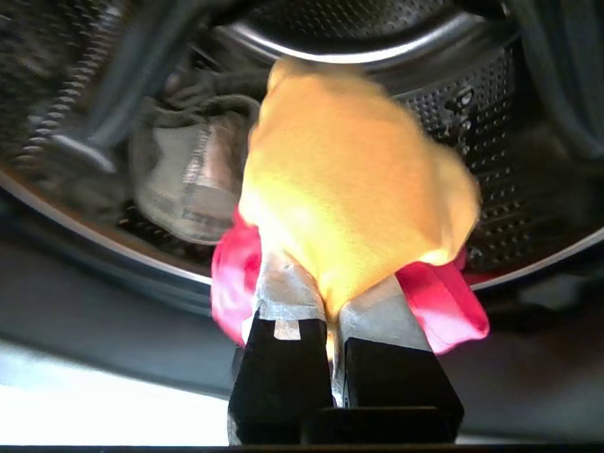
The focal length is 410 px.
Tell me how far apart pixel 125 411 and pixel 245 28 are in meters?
0.485

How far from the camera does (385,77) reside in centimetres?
54.5

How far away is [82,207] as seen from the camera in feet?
1.119

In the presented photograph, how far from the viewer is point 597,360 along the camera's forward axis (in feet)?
0.681

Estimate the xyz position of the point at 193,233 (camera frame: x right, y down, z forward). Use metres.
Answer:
(-0.095, 0.006, 0.351)

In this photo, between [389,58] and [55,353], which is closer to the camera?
[55,353]

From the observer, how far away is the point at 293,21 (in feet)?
1.786

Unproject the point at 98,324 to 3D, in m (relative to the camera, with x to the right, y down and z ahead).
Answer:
(-0.162, 0.078, 0.314)

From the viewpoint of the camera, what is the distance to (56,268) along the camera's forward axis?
1.003 feet

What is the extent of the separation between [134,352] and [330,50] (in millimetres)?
449

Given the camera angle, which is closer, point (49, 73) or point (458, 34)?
point (49, 73)

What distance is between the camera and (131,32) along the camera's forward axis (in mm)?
451

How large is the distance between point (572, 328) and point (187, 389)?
0.897 ft

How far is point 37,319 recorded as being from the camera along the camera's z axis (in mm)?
286

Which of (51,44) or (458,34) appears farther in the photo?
(458,34)

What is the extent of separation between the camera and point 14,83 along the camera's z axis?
32.2 centimetres

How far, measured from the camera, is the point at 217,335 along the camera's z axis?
1.145 ft

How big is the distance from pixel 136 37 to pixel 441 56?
0.372 metres

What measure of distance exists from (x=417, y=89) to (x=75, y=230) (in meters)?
0.435

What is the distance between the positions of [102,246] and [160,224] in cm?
5.2

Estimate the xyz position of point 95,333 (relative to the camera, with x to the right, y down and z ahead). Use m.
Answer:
(-0.163, 0.084, 0.311)
